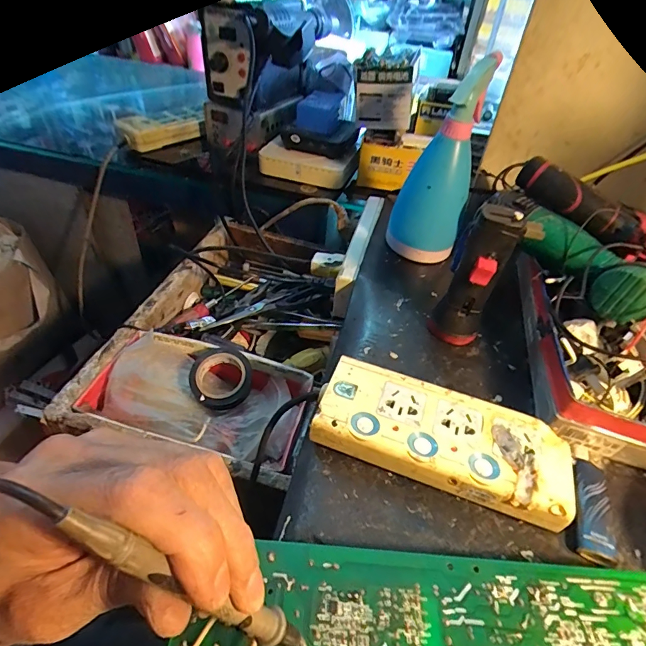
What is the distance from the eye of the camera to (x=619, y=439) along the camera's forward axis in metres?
0.294

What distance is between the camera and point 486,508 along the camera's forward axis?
0.272 m

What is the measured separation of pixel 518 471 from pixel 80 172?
0.765 meters

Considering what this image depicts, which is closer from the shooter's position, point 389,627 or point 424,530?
point 389,627

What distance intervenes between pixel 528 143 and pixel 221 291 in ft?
1.462

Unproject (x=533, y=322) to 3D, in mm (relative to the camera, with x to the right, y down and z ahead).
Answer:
(201, 0, 385)

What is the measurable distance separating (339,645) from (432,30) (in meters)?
2.669

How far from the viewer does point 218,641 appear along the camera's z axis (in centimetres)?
19.2

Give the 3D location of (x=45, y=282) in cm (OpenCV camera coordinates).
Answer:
(-55.6, -8.1, 80.8)

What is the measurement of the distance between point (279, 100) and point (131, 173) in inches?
11.33

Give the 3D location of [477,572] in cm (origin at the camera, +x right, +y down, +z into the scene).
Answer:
(8.3, 13.4, 21.7)

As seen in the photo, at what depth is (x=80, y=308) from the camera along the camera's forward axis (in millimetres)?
876

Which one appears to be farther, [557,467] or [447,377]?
[447,377]

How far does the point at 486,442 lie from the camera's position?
27.8 cm

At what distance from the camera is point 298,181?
617 millimetres

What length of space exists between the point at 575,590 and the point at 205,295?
0.517 m

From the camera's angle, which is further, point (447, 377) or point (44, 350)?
point (44, 350)

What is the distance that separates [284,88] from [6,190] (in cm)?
61.3

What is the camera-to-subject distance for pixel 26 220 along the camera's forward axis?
0.894 m

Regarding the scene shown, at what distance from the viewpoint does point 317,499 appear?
27.2 centimetres

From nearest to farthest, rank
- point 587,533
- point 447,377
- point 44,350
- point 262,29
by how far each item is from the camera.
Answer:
point 587,533, point 447,377, point 262,29, point 44,350

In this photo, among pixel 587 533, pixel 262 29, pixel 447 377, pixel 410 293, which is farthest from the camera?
pixel 262 29

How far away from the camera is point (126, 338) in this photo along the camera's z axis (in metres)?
0.447
